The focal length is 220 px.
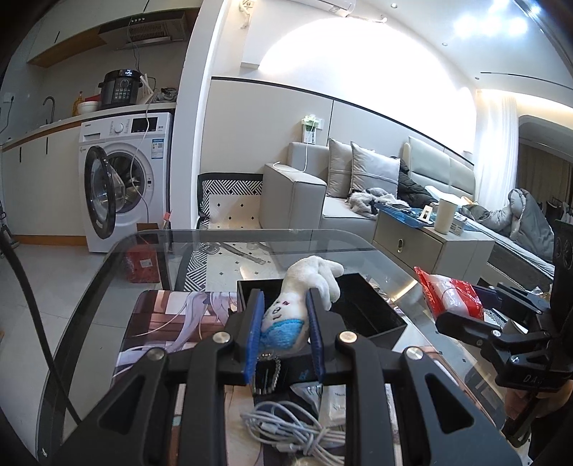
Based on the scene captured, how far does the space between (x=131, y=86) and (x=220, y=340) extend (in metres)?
1.506

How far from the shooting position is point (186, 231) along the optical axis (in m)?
0.547

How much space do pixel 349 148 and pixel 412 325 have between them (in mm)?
1515

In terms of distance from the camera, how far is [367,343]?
73 millimetres

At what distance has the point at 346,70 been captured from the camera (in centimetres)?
160.7

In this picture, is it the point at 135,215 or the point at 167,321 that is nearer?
the point at 167,321

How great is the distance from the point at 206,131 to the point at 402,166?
1805 mm

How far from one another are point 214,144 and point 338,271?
167.3cm

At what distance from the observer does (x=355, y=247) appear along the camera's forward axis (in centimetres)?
63.4

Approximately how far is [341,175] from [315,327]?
1.653m

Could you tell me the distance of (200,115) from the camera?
112.6 cm

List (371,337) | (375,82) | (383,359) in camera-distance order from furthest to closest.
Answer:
(375,82), (371,337), (383,359)

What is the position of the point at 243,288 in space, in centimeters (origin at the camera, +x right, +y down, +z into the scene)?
(-5.2, 6.7, 25.6)

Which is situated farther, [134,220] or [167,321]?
[134,220]

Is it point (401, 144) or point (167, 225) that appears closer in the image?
point (167, 225)

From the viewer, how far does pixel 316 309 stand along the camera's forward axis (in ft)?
0.328

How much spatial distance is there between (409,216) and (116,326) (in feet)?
3.417

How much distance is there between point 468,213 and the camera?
163.6cm

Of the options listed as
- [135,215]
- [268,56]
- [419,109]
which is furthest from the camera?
[419,109]

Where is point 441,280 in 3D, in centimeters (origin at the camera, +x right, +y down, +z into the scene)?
(12.6, 3.8, 14.4)

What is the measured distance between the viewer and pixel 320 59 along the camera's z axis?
151.3 cm

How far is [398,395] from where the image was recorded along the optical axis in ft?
0.185

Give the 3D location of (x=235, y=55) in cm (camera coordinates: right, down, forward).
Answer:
(-41.2, -144.4, 132.6)
